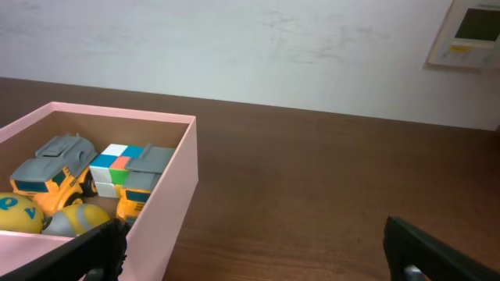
From the end effector fingertips to the box @ (108, 125) it is 30 centimeters.
The axial distance from the jaws to the cube @ (119, 172) is 19 centimeters.
The forward distance from the fingertips along the gripper's axis to the yellow ball @ (21, 215) is 10 centimeters.
The horizontal offset in the image from the tool tip to the yellow ball @ (21, 215) is 20 centimeters left.
Along where the gripper points, the separation between its tips and the little truck @ (52, 179) is 15 centimeters.
